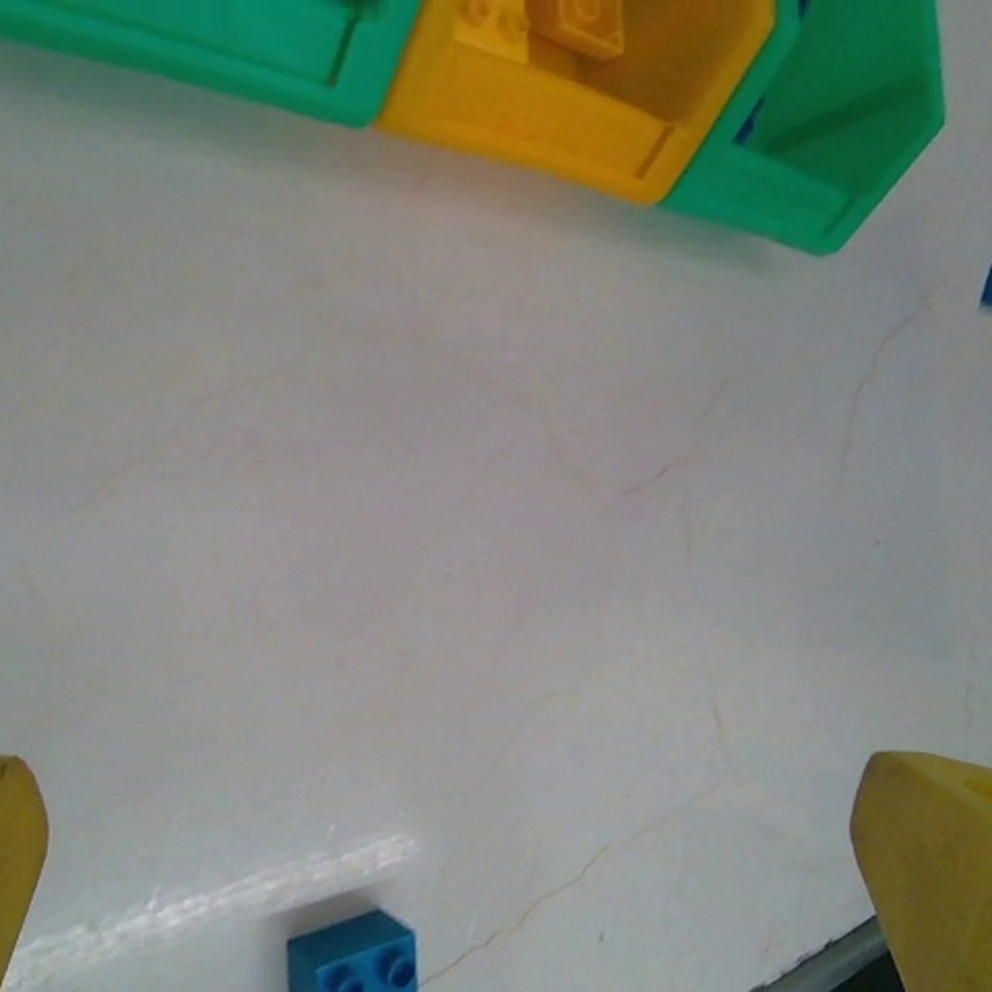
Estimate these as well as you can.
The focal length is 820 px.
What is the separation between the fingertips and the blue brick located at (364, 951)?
15.6 cm

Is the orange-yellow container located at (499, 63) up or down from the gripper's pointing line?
up

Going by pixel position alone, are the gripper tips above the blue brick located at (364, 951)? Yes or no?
yes

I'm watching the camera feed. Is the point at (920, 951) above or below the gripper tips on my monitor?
below

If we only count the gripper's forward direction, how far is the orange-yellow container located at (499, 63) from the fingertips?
19.1 cm

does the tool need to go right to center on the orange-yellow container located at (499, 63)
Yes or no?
yes

